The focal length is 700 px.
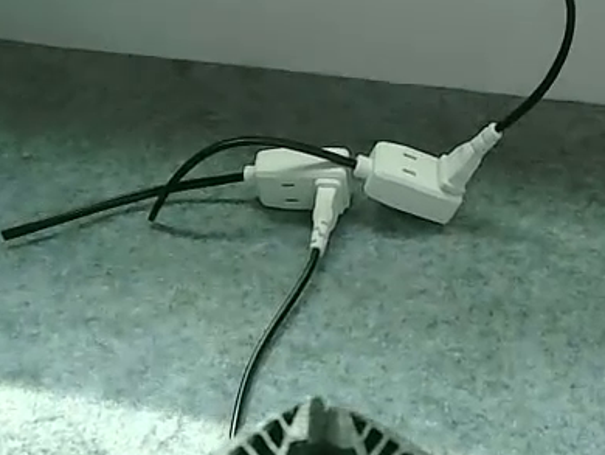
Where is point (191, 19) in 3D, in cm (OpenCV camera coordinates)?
(-8.7, -16.5, 59.0)

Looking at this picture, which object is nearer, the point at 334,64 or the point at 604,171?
the point at 604,171

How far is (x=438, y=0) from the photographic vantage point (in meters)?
0.517

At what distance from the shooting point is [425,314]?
379mm

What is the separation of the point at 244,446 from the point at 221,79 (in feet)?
1.532

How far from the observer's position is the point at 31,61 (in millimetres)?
571

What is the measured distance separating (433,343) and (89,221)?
0.754ft

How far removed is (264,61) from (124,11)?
0.381 ft

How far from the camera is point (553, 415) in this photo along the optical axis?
333 mm

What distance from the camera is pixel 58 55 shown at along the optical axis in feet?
1.883

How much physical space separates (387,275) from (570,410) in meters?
0.125

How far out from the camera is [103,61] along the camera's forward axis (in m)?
0.569

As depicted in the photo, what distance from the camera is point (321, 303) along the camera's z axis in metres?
0.390

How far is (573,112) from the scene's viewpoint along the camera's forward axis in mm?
480

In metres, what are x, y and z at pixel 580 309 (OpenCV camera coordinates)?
(0.155, 0.045, 0.374)

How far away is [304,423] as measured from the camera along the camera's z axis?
0.117 m

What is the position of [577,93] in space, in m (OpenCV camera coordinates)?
(0.211, -0.103, 0.527)

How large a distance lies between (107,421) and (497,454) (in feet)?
0.635

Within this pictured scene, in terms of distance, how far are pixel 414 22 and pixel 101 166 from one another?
250 mm

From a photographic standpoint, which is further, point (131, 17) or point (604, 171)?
point (131, 17)

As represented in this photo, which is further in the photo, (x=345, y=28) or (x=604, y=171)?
(x=345, y=28)
